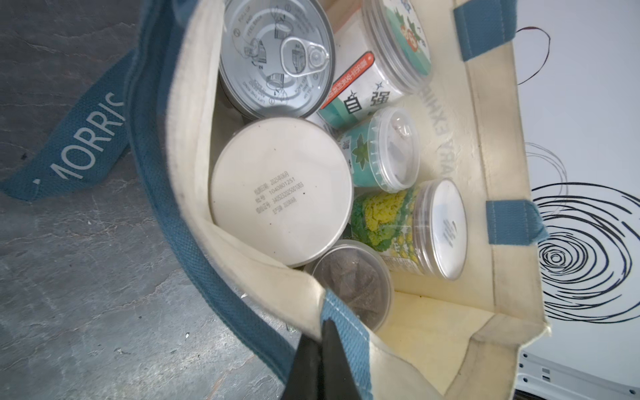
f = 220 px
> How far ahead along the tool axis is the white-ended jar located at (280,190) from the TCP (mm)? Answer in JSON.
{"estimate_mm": 54}
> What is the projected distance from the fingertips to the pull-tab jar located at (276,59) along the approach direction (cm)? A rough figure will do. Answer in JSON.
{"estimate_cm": 10}
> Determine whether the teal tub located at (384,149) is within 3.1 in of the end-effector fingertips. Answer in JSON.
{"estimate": false}
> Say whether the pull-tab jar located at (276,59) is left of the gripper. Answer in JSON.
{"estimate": true}
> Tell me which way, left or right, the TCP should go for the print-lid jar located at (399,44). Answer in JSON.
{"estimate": "right"}
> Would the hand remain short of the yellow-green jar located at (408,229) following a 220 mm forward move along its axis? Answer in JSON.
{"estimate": false}
